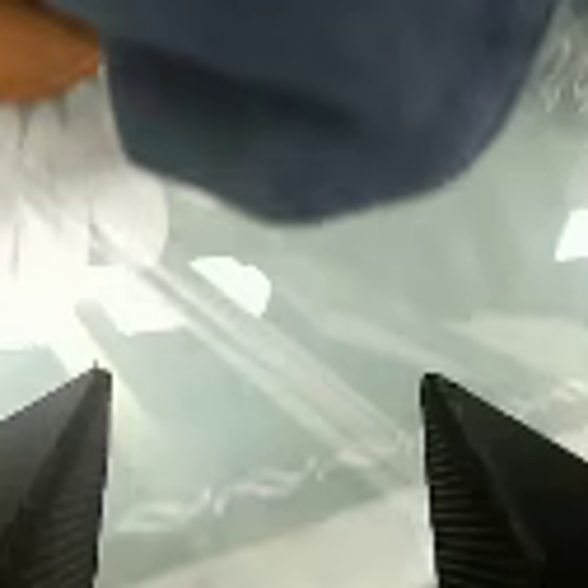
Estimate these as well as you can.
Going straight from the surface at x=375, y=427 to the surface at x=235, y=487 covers 0.05 m.
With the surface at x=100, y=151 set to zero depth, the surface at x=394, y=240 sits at 0.07 m.
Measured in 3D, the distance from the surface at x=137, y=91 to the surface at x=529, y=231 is 0.15 m.
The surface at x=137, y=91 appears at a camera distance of 0.19 m.
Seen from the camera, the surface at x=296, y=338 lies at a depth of 0.26 m.
